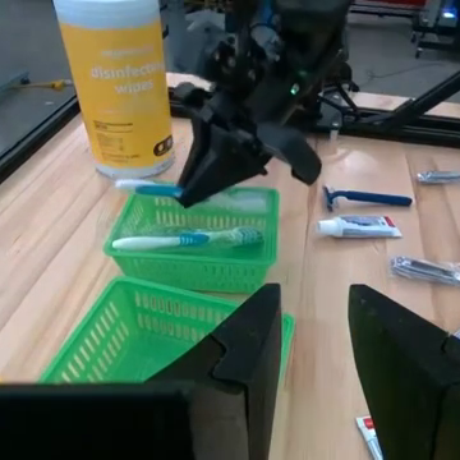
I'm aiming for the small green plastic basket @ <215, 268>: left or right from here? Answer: Pretty sure it's left.
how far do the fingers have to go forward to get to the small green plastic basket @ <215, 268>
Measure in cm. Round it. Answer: Something like 25 centimeters.
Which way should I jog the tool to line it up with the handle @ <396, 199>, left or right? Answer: Hmm, right.
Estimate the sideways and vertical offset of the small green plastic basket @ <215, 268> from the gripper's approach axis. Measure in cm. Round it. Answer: It's 7 centimeters left and 10 centimeters down in the gripper's frame.
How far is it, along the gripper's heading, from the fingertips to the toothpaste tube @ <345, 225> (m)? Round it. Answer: 0.35 meters or so.
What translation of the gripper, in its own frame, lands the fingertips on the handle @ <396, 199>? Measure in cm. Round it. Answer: In the end effector's own frame, reaching the handle @ <396, 199> takes a move of 14 centimeters right, 8 centimeters down and 41 centimeters forward.
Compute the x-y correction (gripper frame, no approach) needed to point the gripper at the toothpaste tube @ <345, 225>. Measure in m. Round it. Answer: To line the gripper up with the toothpaste tube @ <345, 225> in its own frame, it should move 0.06 meters right and 0.09 meters down.
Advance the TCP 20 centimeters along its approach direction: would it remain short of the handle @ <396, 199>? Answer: yes
